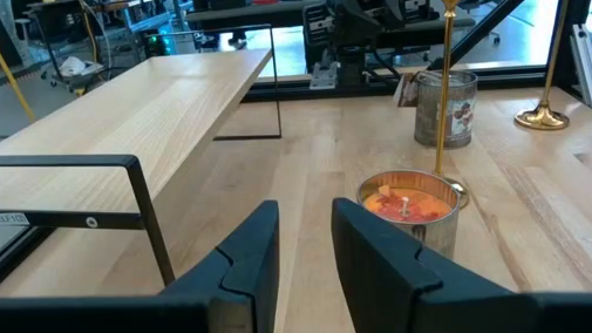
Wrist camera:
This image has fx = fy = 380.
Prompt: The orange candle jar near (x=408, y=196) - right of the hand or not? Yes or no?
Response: Yes

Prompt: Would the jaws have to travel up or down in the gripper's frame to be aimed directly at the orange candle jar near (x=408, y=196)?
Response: Down

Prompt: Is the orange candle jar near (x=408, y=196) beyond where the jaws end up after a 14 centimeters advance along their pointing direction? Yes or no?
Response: Yes

